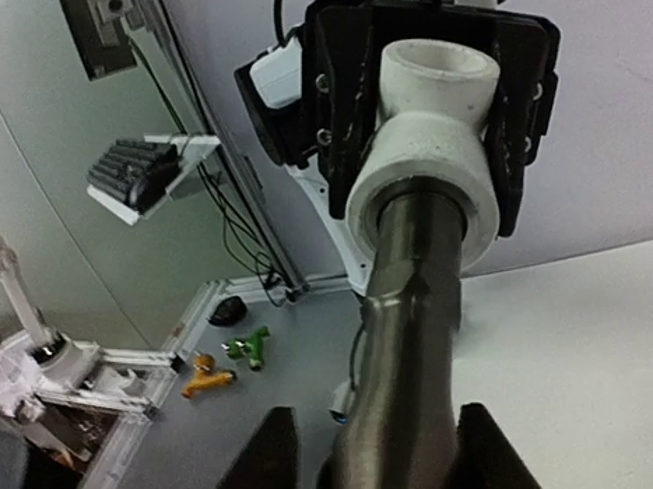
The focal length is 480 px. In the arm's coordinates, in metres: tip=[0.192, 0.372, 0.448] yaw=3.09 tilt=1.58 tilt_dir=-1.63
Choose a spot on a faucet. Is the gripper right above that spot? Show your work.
Faucet: pixel (410, 349)
Where the gripper would land: below the image
Offset right in the image: about 0.011 m
Offset up in the image: about -0.004 m
Image right, in the arm's axes = (cos(yaw), sin(yaw)) = (cos(3.09), sin(3.09)) = (-0.999, 0.052)
Image up, in the arm's axes = (-sin(yaw), cos(yaw)) = (-0.052, -0.999)
Move = offset right * image right + offset up * image up = 0.011 * (-0.999, 0.052) + (-0.004) * (-0.052, -0.999) = (-0.011, 0.005) m
Goal = tip + move = (0.192, 0.372) + (-0.011, 0.005) = (0.181, 0.377) m
Length of the move = sqrt((-0.011)^2 + 0.005^2) = 0.012 m
Lined up (within 0.02 m)? 0.012 < 0.02, so yes
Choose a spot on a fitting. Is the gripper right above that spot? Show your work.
Fitting: pixel (431, 144)
Where the gripper would land: below the image
Offset right in the image: about 0.024 m
Offset up in the image: about 0.045 m
Image right, in the arm's axes = (cos(yaw), sin(yaw)) = (cos(3.09), sin(3.09)) = (-0.999, 0.052)
Image up, in the arm's axes = (-sin(yaw), cos(yaw)) = (-0.052, -0.999)
Move = offset right * image right + offset up * image up = 0.024 * (-0.999, 0.052) + 0.045 * (-0.052, -0.999) = (-0.026, -0.044) m
Goal = tip + move = (0.192, 0.372) + (-0.026, -0.044) = (0.166, 0.328) m
Length of the move = sqrt((-0.026)^2 + (-0.044)^2) = 0.051 m
Lined up (within 0.02 m)? 0.051 >= 0.02, so no
